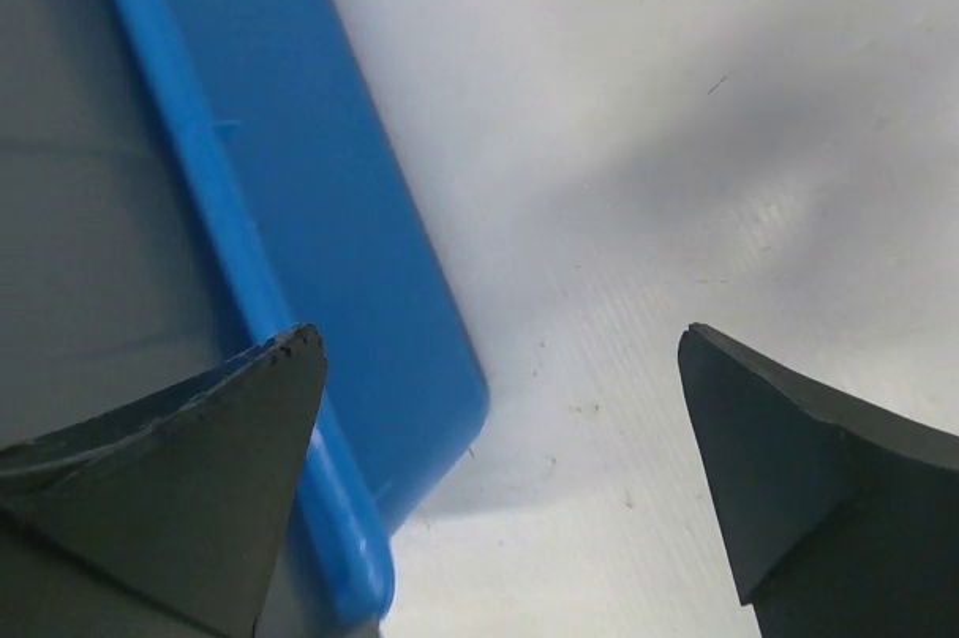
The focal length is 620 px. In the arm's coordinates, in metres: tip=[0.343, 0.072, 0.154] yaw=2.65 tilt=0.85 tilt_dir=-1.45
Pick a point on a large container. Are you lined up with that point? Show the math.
Large container: at (233, 62)
Where the gripper would land if lowered vertically: (676, 249)
Error right in the image ~ -0.148 m
Error up in the image ~ 0.074 m
Image right, in the arm's axes = (cos(yaw), sin(yaw)) = (cos(2.65), sin(2.65)) = (-0.882, 0.472)
Image up, in the arm's axes = (-sin(yaw), cos(yaw)) = (-0.472, -0.882)
Move = error right * image right + error up * image up = -0.148 * (-0.882, 0.472) + 0.074 * (-0.472, -0.882) = (0.096, -0.135) m
Target = tip + move = (0.343, 0.072) + (0.096, -0.135) = (0.439, -0.063) m
Length of the move = sqrt(0.096**2 + (-0.135)**2) = 0.166 m
Lined up (within 0.02 m)? 0.166 >= 0.02, so no
